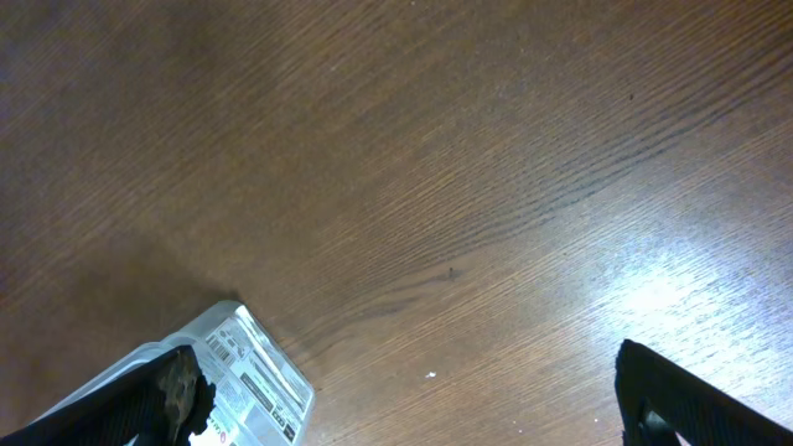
- Compute the distance along the gripper's forward axis from the finger tips to the container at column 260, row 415.
- 10.7 cm
- Is the container to the gripper's left or to its right?
- Left
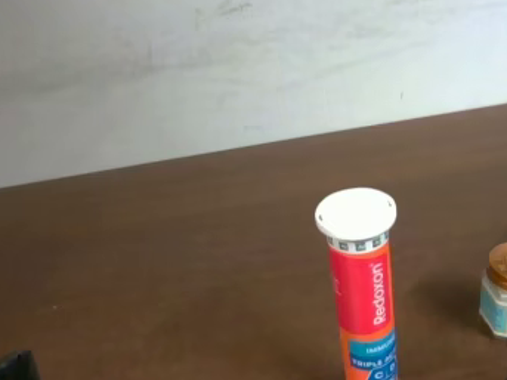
- Compute the distance along the gripper's forward axis from the finger tips to the container at column 356, row 212.
- 10.7 cm
- Is the container at column 356, row 212 to the gripper's left or to its right?
- Right
